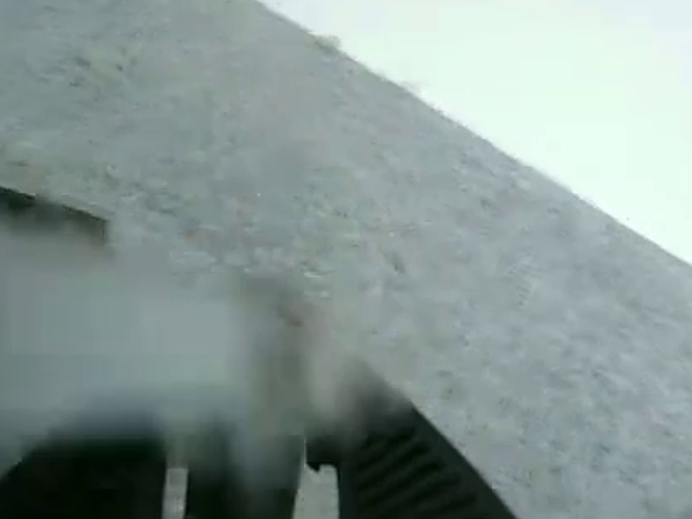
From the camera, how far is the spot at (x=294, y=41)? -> 19 inches
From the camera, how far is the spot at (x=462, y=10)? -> 18 inches
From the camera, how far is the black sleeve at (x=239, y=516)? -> 5 inches
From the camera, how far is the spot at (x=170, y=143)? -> 14 inches
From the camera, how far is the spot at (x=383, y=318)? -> 13 inches
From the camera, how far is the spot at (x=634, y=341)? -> 15 inches
